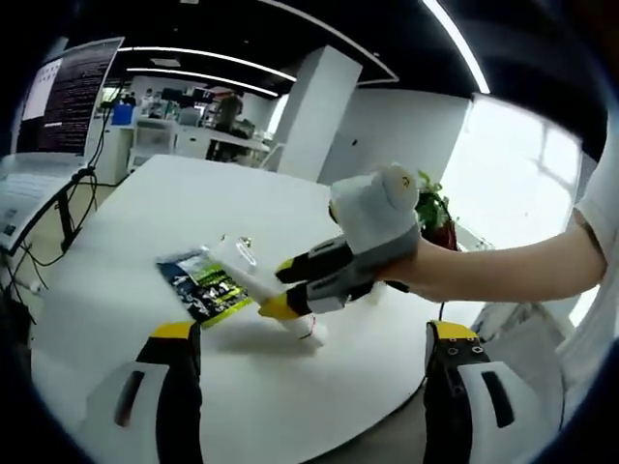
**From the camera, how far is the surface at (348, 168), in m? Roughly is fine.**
around 3.55 m

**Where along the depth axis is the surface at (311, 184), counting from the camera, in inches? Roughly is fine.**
around 50 in

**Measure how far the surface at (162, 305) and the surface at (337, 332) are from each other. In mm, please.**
around 268 mm

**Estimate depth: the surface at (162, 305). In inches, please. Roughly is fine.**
around 8 in

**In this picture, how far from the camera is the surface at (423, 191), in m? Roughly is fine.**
around 0.99 m

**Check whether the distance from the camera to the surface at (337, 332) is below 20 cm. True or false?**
false

